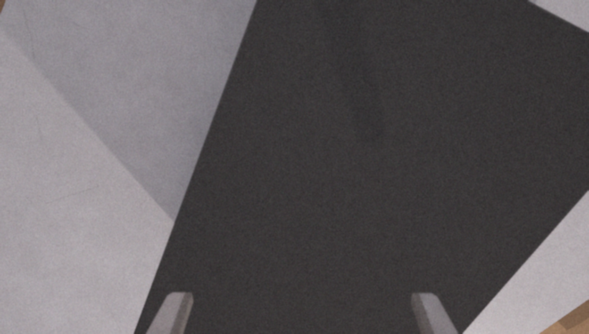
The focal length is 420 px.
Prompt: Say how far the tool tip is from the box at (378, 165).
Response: 4.8 centimetres

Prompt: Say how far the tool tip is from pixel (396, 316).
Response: 4.4 centimetres

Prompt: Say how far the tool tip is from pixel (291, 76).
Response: 6.9 centimetres

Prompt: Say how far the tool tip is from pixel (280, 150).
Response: 4.7 centimetres

